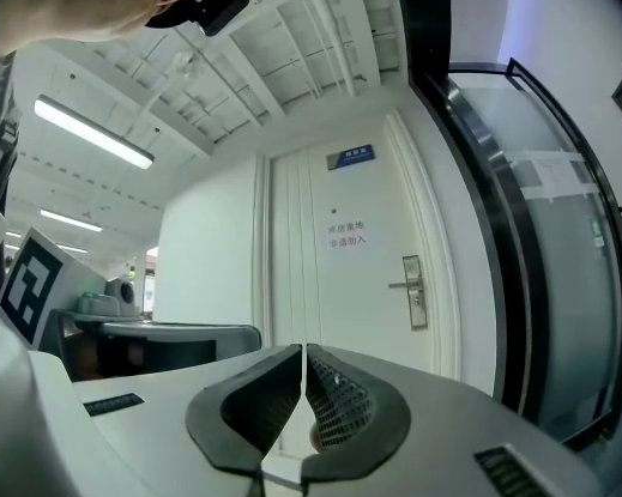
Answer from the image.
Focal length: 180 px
How far is the point at (252, 168) from me, looking through this camera in feet? Leave out the unit.
4.3
What's the camera depth reading for the point at (278, 282) in feet? Leave out the unit.
3.3
Less than 8 feet between the lens and the point at (281, 150)?
yes
I want to know how far the point at (391, 246) is from the camera. (Unit: feet) Leave out the unit.
2.7
